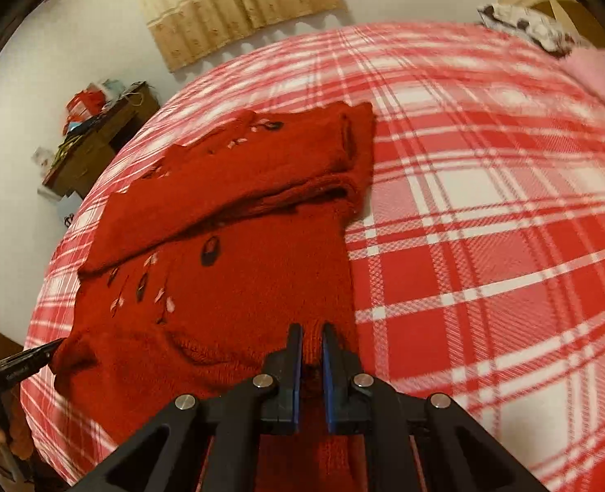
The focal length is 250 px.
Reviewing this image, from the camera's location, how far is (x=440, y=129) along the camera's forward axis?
0.660ft

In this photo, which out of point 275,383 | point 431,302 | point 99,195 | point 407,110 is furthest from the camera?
point 99,195

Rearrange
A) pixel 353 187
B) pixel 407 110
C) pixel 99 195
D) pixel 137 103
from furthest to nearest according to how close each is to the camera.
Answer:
pixel 137 103
pixel 99 195
pixel 407 110
pixel 353 187

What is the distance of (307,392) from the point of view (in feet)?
0.362

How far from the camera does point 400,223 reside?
0.511 feet

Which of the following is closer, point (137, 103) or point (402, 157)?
point (402, 157)

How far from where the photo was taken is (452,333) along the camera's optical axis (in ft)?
0.347

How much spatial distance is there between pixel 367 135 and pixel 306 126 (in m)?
0.064

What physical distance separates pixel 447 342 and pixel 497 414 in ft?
0.162

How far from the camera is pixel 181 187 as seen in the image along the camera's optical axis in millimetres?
251

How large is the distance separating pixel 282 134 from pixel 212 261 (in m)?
0.156

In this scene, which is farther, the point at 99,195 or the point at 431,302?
the point at 99,195

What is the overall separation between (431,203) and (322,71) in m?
0.383

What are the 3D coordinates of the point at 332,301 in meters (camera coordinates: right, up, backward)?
(0.017, -0.031, -0.137)

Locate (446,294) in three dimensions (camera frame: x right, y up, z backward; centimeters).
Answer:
(7.8, -2.5, -11.9)

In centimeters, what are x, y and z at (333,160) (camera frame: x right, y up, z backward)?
(2.2, 6.2, -17.5)

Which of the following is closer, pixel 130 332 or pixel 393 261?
pixel 393 261

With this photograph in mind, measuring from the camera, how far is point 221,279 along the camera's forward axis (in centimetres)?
17.3

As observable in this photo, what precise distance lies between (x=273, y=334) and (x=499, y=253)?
0.144 m

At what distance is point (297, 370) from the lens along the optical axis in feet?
0.277

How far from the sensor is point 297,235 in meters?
0.173

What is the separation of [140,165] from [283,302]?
48.7 centimetres

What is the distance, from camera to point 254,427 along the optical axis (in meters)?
0.057
